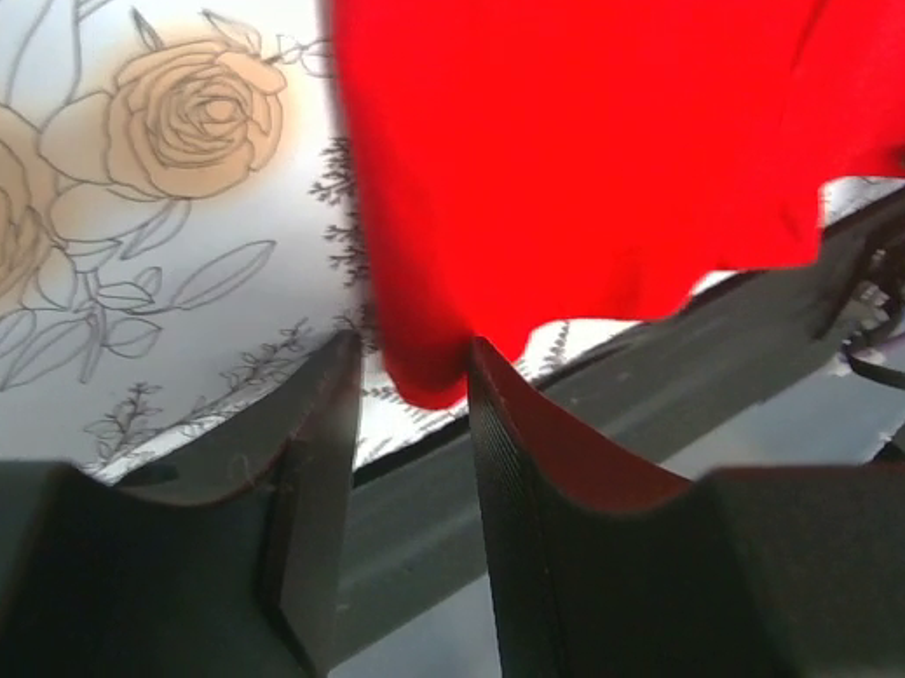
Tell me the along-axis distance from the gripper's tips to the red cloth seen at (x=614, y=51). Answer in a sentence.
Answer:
To be level with the red cloth seen at (x=614, y=51), the gripper must still advance 3.4 cm.
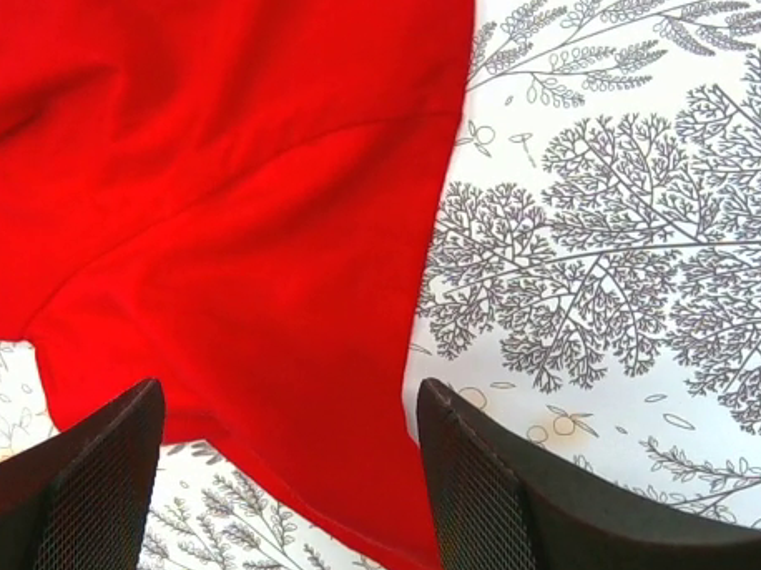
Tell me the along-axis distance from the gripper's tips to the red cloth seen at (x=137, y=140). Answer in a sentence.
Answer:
To be level with the red cloth seen at (x=137, y=140), the gripper must still advance 12.1 cm.
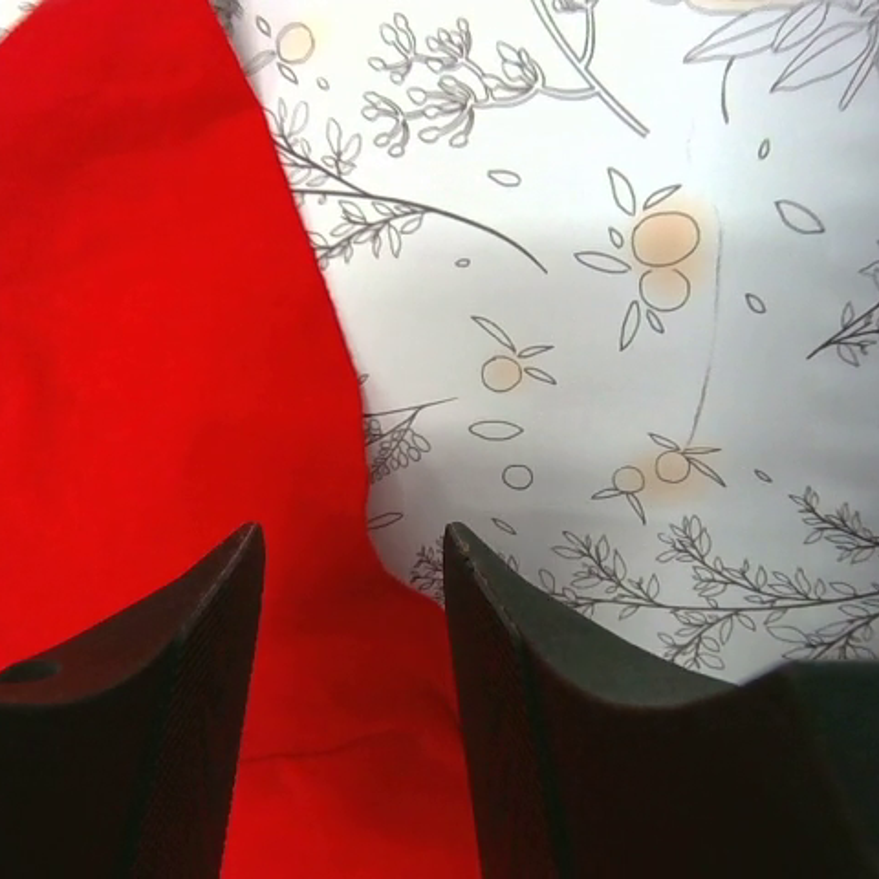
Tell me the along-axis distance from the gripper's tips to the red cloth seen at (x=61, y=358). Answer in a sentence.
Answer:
To be level with the red cloth seen at (x=61, y=358), the gripper must still advance 5.6 cm.
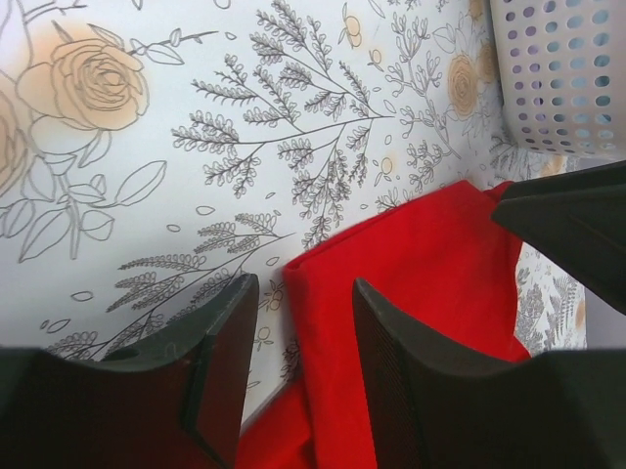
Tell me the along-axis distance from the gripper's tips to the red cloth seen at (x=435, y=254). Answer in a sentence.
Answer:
To be level with the red cloth seen at (x=435, y=254), the gripper must still advance 5.2 cm.
